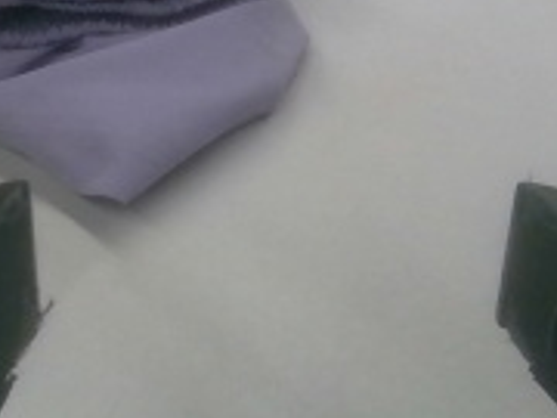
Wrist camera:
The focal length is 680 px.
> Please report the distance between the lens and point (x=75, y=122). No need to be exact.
Around 200 mm.
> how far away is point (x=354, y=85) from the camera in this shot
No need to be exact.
Looks like 257 mm.
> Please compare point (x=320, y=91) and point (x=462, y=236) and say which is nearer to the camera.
Point (x=462, y=236), I think.
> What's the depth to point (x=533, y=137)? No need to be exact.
That's 244 mm.
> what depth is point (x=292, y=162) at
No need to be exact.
It's about 228 mm away.
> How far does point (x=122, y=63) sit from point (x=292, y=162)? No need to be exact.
Around 66 mm, point to point.
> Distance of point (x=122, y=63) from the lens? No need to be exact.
Close to 217 mm.
